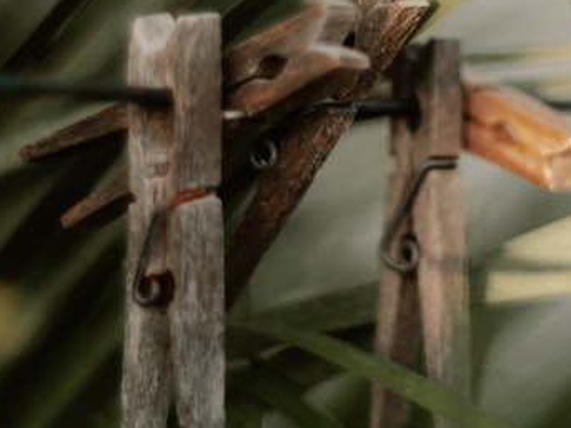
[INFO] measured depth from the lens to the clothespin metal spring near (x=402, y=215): 42 cm
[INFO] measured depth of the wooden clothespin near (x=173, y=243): 38 cm
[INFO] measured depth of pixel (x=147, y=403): 38 cm
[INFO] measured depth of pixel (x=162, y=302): 38 cm
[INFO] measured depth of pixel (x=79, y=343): 43 cm
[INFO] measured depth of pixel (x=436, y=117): 42 cm
